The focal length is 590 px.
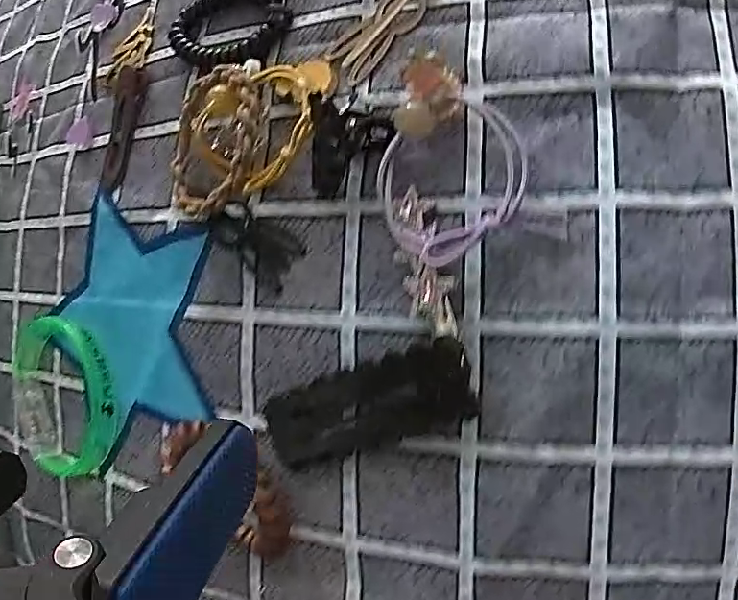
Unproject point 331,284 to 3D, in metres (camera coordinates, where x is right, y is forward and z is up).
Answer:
(-0.013, 0.209, 0.005)

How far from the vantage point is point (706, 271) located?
0.510 feet

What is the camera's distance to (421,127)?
0.190 meters

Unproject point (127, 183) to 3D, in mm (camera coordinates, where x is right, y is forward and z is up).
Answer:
(-117, 260, 51)

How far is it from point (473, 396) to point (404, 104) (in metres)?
0.097

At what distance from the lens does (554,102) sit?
0.178 metres

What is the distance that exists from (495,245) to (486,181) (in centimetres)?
2.1

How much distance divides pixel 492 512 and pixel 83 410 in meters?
0.201

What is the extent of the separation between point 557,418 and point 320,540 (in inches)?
3.90

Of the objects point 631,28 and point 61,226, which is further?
point 61,226

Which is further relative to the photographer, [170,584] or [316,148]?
[316,148]

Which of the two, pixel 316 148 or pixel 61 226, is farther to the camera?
pixel 61 226

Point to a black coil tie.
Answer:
(231,22)

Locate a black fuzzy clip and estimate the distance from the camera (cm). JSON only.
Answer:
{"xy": [370, 404], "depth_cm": 19.4}

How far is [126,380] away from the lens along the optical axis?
252mm

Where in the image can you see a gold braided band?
(241, 140)

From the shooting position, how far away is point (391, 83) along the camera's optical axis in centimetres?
20.5

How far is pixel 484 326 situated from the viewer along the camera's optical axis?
185mm

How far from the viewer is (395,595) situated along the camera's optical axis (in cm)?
19.3

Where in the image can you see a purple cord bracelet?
[447, 188]

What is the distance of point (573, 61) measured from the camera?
0.175 meters
